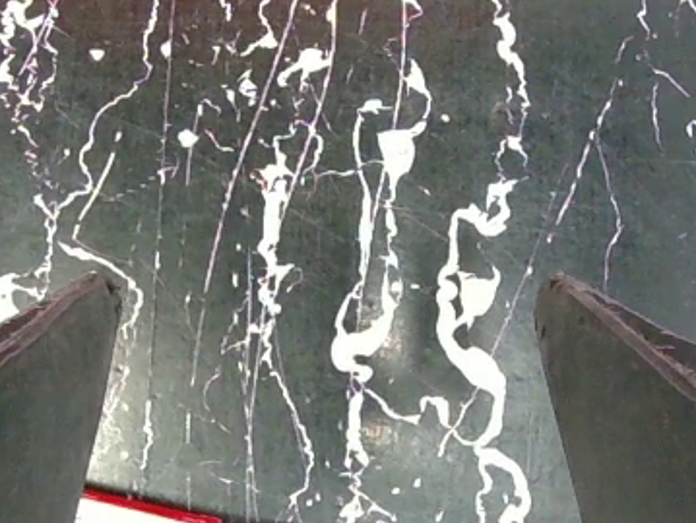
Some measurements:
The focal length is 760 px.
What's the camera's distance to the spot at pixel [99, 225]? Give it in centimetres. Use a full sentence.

The spot at pixel [99, 225] lies at roughly 28.5 cm from the camera.

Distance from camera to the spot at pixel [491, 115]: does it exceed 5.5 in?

Yes

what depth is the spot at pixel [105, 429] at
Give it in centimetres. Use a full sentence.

From where the picture was taken, the spot at pixel [105, 429] is about 28.1 cm away.

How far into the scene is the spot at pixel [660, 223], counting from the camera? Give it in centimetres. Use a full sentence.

In this image, the depth of the spot at pixel [660, 223] is roughly 29.2 cm.

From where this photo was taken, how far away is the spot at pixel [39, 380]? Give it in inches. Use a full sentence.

Seen from the camera, the spot at pixel [39, 380] lies at a depth of 4.4 in.

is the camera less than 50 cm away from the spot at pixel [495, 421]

Yes

